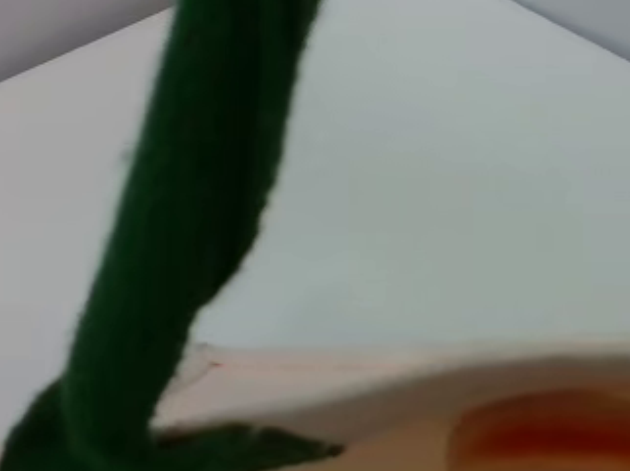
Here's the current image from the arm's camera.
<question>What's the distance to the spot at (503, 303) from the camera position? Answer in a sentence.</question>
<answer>It's roughly 0.440 metres from the lens.</answer>
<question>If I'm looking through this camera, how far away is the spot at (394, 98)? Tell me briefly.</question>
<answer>Maybe 0.588 metres.</answer>
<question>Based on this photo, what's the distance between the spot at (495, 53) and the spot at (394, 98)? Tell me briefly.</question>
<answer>roughly 0.058 metres</answer>
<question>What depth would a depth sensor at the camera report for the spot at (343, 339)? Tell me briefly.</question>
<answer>Depth: 0.447 metres.</answer>
